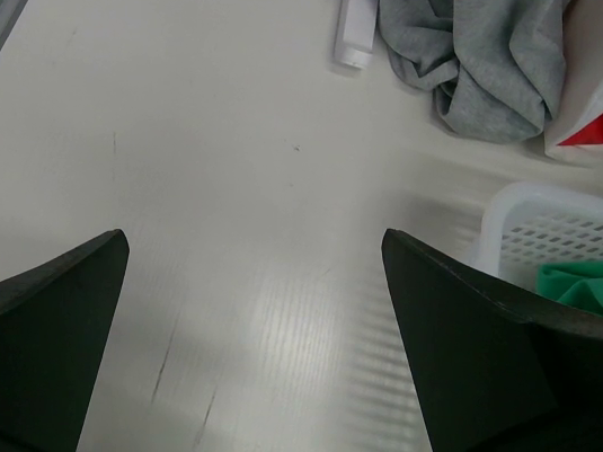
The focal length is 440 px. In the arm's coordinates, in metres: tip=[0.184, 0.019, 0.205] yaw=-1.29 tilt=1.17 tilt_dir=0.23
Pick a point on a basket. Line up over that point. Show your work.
Basket: at (534, 226)
Going straight down, the gripper lands at: (223, 281)
Offset right in the image ≈ 0.215 m
Offset up in the image ≈ 0.036 m
Image right, in the arm's axes = (cos(yaw), sin(yaw)) = (cos(-1.29), sin(-1.29)) = (0.277, -0.961)
Image up, in the arm's axes = (-sin(yaw), cos(yaw)) = (0.961, 0.277)
Move = offset right × image right + offset up × image up = 0.215 × (0.277, -0.961) + 0.036 × (0.961, 0.277) = (0.094, -0.197) m
New position = tip + move = (0.184, 0.019) + (0.094, -0.197) = (0.278, -0.178) m
Length of the move = √(0.094² + (-0.197)²) = 0.218 m
Lined up already (within 0.02 m)? 0.218 ≥ 0.02, so no
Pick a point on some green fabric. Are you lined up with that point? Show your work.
Green fabric: at (585, 285)
Going straight down, the gripper lands at: (223, 281)
Offset right in the image ≈ 0.260 m
Offset up in the image ≈ -0.004 m
Image right, in the arm's axes = (cos(yaw), sin(yaw)) = (cos(-1.29), sin(-1.29)) = (0.277, -0.961)
Image up, in the arm's axes = (-sin(yaw), cos(yaw)) = (0.961, 0.277)
Move = offset right × image right + offset up × image up = 0.260 × (0.277, -0.961) + (-0.004) × (0.961, 0.277) = (0.068, -0.251) m
New position = tip + move = (0.184, 0.019) + (0.068, -0.251) = (0.252, -0.232) m
Length of the move = √(0.068² + (-0.251)²) = 0.260 m
Lined up (within 0.02 m)? 0.260 ≥ 0.02, so no
